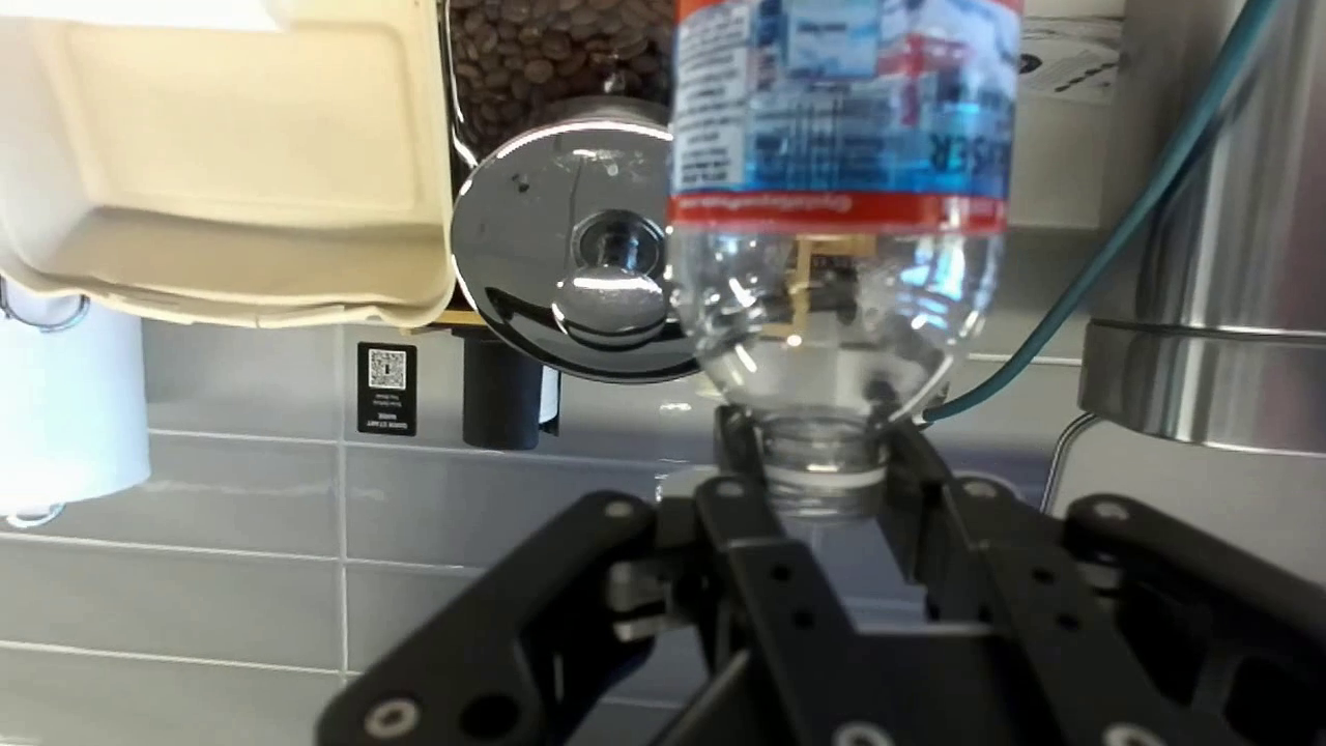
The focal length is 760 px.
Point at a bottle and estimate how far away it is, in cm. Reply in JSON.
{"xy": [849, 94], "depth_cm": 11.8}
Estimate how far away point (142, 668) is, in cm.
67.2
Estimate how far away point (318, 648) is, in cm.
65.7
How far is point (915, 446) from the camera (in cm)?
14.7
